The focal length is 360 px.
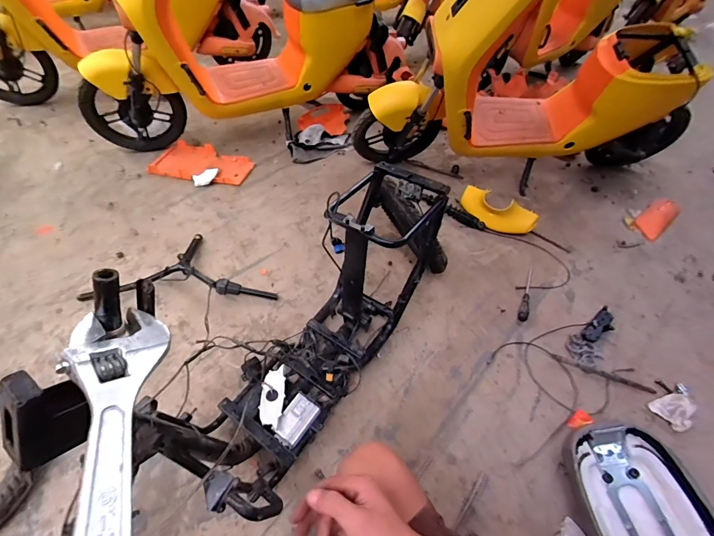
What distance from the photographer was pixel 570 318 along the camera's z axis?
1.182m

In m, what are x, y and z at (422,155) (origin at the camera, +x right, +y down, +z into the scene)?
(0.351, -0.600, 1.915)

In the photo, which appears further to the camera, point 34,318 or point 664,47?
point 664,47

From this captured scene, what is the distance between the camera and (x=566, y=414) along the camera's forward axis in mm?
962

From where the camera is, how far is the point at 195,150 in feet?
5.279

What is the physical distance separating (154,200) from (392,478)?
1393 millimetres

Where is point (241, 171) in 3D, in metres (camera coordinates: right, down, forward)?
(-0.507, -0.425, 1.577)

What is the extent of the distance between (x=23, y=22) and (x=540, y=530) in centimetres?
250.2

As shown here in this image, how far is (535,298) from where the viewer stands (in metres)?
1.212

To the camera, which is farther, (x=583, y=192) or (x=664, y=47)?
(x=583, y=192)

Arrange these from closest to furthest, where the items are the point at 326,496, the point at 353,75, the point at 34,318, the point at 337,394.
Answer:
the point at 326,496 → the point at 337,394 → the point at 34,318 → the point at 353,75

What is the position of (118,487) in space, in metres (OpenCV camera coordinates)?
(-0.182, 0.168, 0.274)

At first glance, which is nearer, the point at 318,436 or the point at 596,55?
the point at 318,436

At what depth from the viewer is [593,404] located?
0.996 meters

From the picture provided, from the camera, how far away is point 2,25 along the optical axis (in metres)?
1.551

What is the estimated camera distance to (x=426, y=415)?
0.933 m

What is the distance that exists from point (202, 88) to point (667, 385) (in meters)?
1.894

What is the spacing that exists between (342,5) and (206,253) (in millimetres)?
1135

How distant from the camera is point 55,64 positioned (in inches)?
69.61

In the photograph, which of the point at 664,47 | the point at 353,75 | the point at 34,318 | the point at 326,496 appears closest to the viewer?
the point at 326,496

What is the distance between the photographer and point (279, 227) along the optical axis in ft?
4.441

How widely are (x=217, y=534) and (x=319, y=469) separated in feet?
0.782

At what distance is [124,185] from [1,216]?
41.1 centimetres
